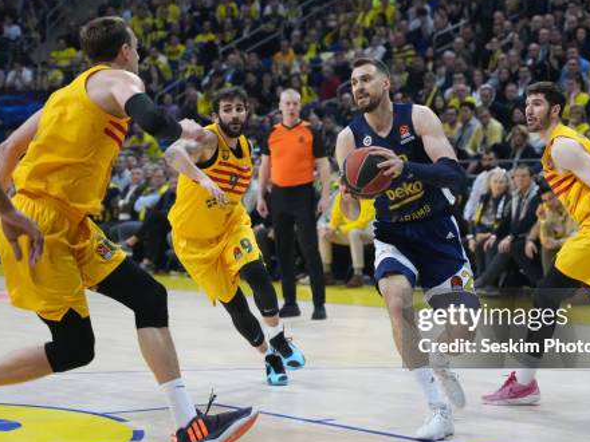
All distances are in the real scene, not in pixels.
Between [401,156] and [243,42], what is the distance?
56.3 ft

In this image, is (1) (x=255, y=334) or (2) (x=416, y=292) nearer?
(1) (x=255, y=334)

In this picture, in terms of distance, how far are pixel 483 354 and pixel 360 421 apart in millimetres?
2651

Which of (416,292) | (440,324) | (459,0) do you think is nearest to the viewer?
(440,324)

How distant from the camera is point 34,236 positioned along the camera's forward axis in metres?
3.70

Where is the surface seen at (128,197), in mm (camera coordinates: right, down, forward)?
(-2421, -340, 17145)

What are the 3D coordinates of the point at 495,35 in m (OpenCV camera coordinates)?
(2.99, -2.77, 17.48)

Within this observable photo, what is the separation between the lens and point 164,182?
660 inches

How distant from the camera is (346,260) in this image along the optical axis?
14.6 meters

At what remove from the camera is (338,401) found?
686cm

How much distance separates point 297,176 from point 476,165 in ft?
12.0

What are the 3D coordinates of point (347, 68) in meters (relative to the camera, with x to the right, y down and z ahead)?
(0.86, -2.47, 19.08)

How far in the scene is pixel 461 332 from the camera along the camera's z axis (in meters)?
6.18

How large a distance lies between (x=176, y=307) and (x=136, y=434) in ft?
21.7

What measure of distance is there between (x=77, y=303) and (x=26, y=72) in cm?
1976

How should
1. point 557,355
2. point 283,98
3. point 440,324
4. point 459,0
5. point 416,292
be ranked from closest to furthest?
1. point 440,324
2. point 557,355
3. point 283,98
4. point 416,292
5. point 459,0

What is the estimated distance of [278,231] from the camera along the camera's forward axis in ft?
36.8

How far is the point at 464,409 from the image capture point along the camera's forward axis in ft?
21.6

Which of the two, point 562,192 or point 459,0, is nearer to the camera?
point 562,192

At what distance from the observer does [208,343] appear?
31.7 ft

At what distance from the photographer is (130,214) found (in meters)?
17.1

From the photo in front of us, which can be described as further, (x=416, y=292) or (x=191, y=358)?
(x=416, y=292)

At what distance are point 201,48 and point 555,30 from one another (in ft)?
28.4
